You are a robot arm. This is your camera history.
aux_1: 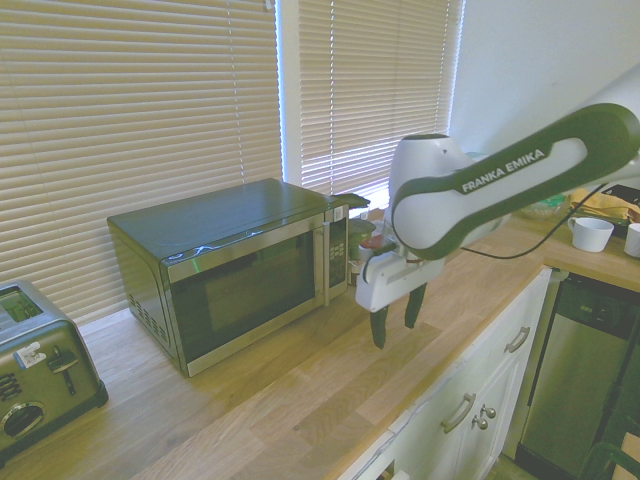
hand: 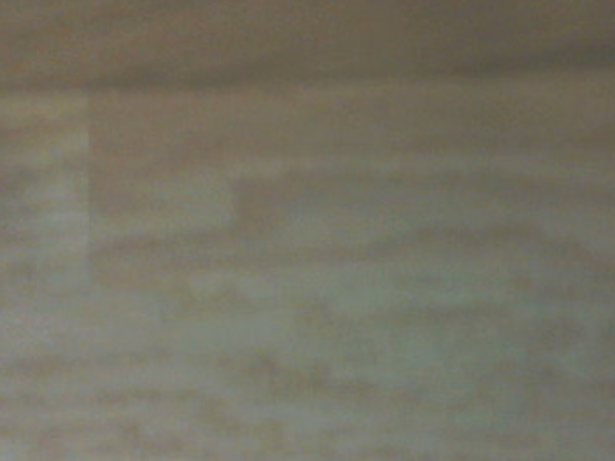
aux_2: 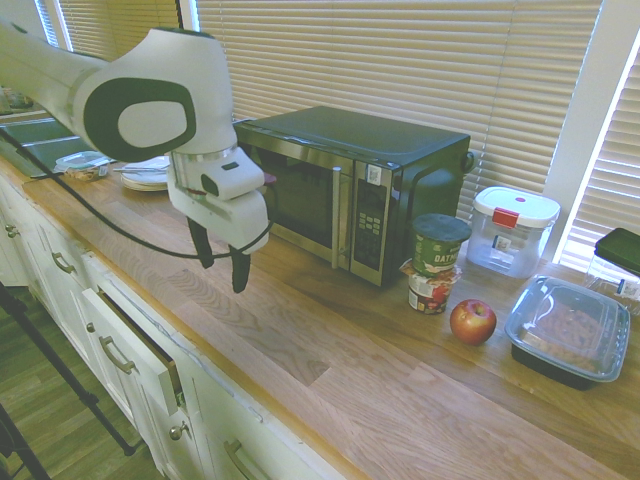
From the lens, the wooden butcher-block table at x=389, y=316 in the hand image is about 250 millimeters away.
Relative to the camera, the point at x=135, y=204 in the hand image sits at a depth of 265 millimeters.
